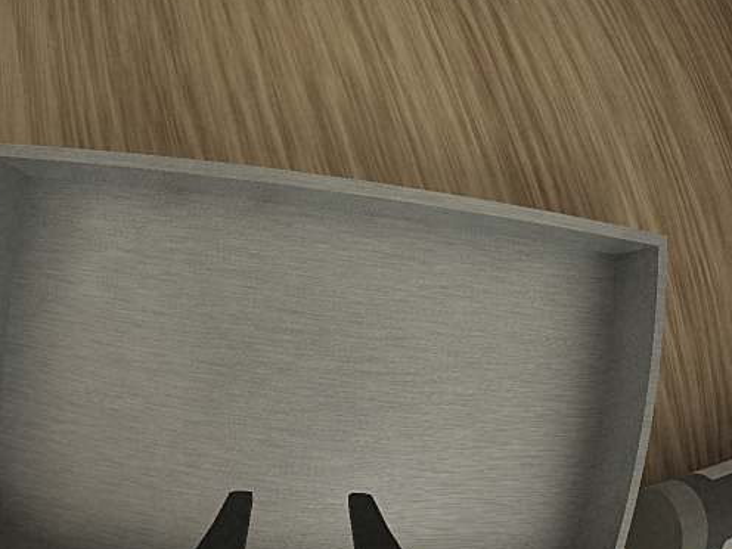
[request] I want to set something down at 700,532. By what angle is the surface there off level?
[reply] 16°
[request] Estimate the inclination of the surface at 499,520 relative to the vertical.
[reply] 90°
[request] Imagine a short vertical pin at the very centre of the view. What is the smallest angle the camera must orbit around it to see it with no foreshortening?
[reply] 80°
